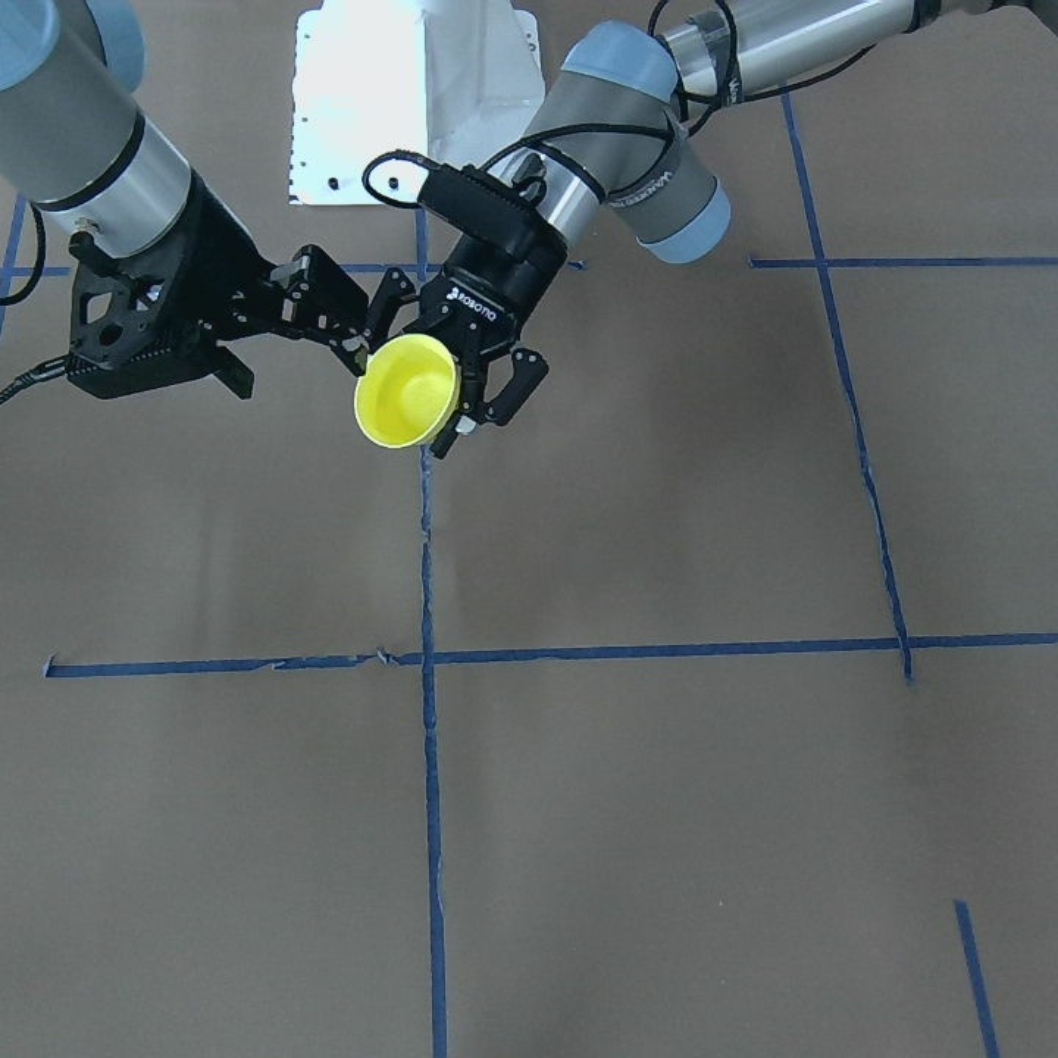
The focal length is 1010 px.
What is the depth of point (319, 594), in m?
0.853
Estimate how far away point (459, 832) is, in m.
0.780
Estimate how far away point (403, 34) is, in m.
0.923
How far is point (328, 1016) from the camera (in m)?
0.727
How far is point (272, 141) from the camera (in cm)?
105.9
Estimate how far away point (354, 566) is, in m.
0.869
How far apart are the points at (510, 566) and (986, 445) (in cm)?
46.2
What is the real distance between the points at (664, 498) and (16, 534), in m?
0.562
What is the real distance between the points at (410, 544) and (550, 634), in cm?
14.4
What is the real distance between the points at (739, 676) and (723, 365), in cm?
30.6
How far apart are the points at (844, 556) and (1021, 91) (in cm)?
63.3
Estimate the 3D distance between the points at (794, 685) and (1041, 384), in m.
0.409
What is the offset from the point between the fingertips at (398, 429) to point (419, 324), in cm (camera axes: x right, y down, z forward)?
1.7, -7.6, -1.6
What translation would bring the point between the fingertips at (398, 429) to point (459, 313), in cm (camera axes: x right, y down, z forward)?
4.6, -8.3, -1.7
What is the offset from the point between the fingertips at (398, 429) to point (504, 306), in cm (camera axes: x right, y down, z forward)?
7.9, -8.7, -2.5
